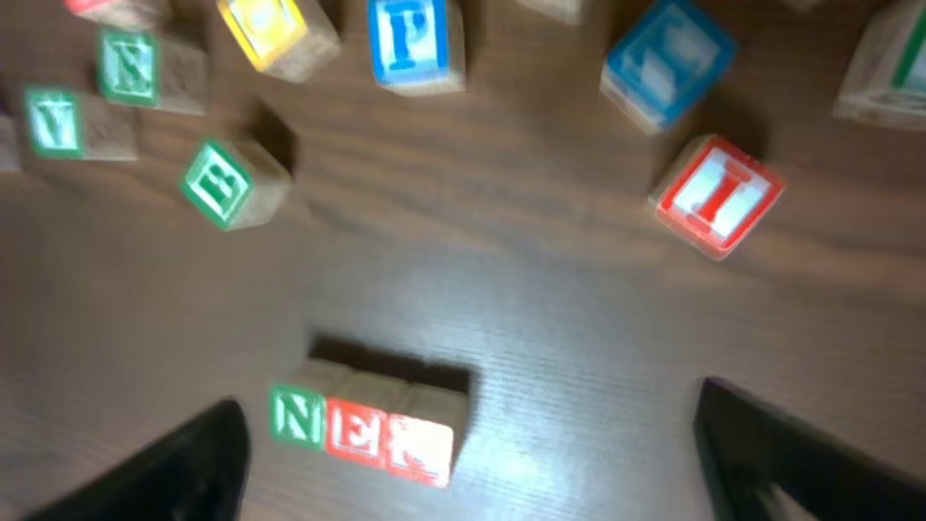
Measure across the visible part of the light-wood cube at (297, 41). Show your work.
Actual size ≈ 4.1 cm
Edges: (238, 41), (339, 41)
Size in the image = 339 - 238 = 101 px
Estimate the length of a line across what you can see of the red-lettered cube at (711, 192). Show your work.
Actual size ≈ 3.2 cm
Edges: (674, 166), (754, 224)
Size in the image = sqrt((754 - 674)^2 + (224 - 166)^2) = 99 px
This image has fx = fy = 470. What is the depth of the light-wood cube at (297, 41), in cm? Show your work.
Distance from the camera = focal length * actual size / size in the image = 470 * 4.1 / 101 = 19.1 cm
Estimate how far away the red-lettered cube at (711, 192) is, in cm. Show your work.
Distance from the camera = focal length * actual size / size in the image = 470 * 3.2 / 99 = 15.2 cm
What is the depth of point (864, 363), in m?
0.184
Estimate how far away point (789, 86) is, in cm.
17.2
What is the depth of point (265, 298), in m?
0.249
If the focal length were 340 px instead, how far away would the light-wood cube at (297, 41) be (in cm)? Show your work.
Distance from the camera = focal length * actual size / size in the image = 340 * 4.1 / 101 = 13.8 cm
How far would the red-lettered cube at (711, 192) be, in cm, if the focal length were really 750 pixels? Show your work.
Distance from the camera = focal length * actual size / size in the image = 750 * 3.2 / 99 = 24.2 cm
